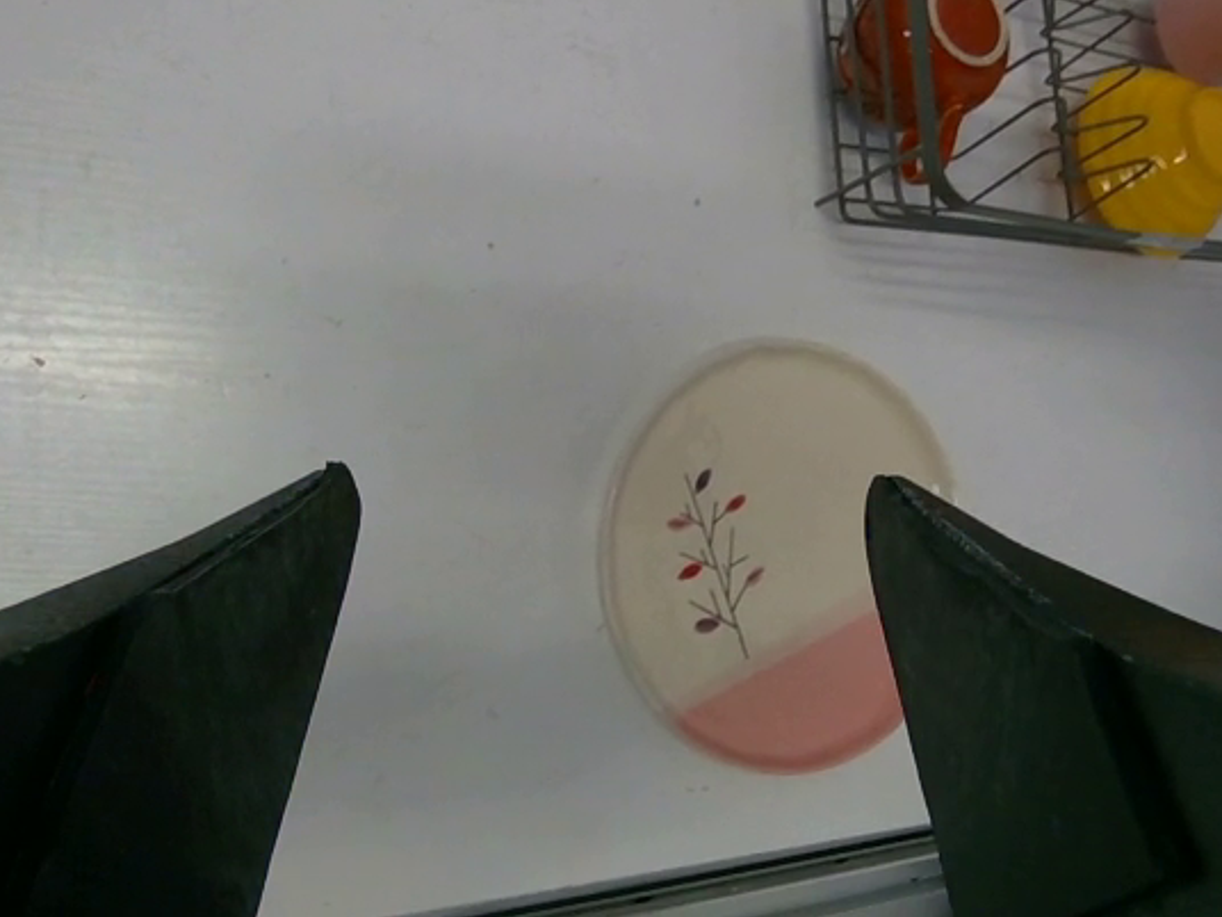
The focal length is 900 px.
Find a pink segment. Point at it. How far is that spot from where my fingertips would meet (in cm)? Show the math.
Where the fingertips would meet: at (608, 491), depth ≈ 14.9 cm
Pink segment: at (808, 708), depth ≈ 43.9 cm
Forward = object depth − fingertip depth = 43.9 − 14.9 = 29.0 cm
Right of the fingertips ≈ 8.7 cm
Down from the fingertips ≈ 14.2 cm
Straight-line distance = √(forward² + right² + down²) = √(29.0² + 8.7² + 14.2²) = 33.4 cm
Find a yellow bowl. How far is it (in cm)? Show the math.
Pixel: (1150, 151)
Edge pixels: (1161, 69), (1161, 233)
Size in pixels = 233 − 69 = 164 px
Actual size ≈ 9.9 cm
Depth = focal length × actual size / size in pixels = 900 × 9.9 / 164 = 54.3 cm
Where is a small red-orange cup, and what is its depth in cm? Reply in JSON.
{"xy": [956, 26], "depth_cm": 43.0}
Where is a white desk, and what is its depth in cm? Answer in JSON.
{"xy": [258, 174], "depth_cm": 36.8}
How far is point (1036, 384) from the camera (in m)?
0.54
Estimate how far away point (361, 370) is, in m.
0.38
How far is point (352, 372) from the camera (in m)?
0.37
